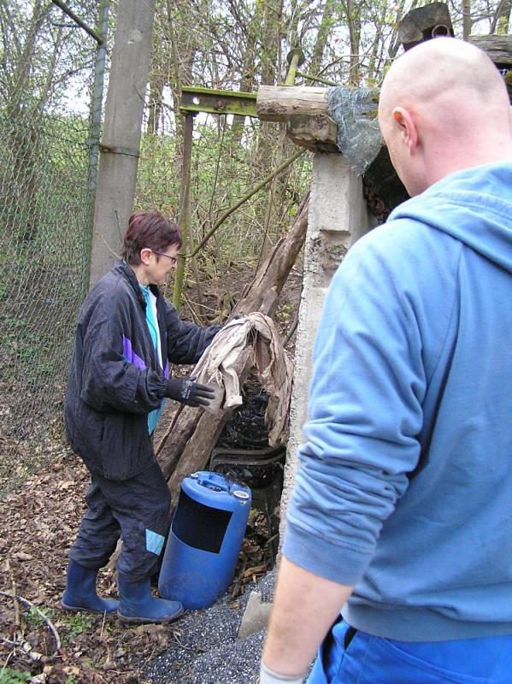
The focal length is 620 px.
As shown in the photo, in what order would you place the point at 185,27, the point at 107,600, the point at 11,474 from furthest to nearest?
the point at 185,27
the point at 11,474
the point at 107,600

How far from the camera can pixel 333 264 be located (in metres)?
3.21

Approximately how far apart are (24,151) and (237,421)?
2.18 meters

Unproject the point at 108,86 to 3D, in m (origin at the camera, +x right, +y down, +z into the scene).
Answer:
(-1.12, -1.93, 4.70)

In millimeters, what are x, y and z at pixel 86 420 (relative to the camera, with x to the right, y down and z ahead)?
(-845, 390, 3104)

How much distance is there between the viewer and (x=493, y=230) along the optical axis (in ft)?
3.32

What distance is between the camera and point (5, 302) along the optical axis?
4309 mm

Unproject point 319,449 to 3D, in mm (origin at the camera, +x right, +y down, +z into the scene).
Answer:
(104, 176, 1021)

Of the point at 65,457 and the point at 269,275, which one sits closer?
the point at 269,275

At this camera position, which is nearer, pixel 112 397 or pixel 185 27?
pixel 112 397

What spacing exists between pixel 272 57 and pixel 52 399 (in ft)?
13.4

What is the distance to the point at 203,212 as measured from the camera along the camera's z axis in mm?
6457

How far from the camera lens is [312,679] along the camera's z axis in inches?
53.0

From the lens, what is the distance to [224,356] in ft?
10.7

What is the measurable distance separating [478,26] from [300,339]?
530 centimetres

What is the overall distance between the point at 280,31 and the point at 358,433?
6.07 meters

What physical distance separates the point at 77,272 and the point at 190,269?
1944mm

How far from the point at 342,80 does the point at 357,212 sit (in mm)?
3665

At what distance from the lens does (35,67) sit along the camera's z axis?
3918 millimetres

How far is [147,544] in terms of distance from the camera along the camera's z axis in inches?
129

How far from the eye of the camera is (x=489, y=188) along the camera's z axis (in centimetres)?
105

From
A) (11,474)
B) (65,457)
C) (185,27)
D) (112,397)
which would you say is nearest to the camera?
(112,397)

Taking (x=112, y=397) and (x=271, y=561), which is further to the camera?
(x=271, y=561)
